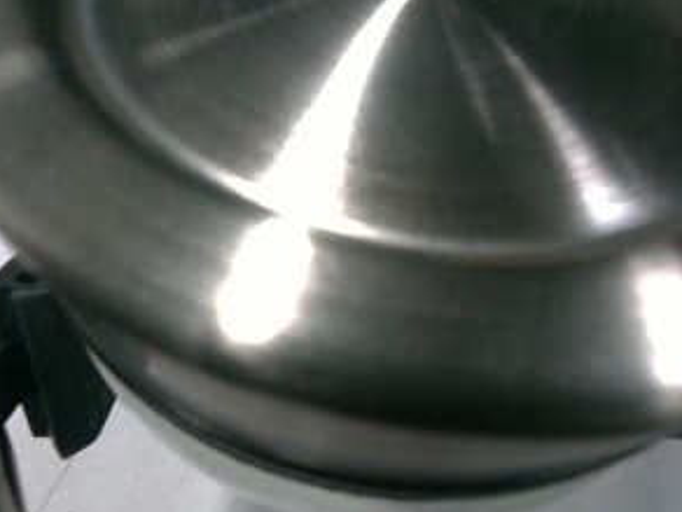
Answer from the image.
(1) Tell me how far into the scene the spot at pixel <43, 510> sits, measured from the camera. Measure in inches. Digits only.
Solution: 6.0
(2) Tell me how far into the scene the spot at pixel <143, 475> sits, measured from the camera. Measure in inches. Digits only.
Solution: 6.3
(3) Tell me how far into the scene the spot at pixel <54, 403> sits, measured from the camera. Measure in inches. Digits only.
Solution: 3.0
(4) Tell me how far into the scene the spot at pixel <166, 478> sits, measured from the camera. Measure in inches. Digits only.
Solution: 6.3
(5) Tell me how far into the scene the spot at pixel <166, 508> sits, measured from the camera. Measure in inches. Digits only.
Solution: 6.1
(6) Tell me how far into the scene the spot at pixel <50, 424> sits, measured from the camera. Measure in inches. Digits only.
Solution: 3.1
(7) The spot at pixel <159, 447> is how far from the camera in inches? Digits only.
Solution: 6.5
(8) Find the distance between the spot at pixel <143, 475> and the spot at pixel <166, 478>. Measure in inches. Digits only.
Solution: 0.3
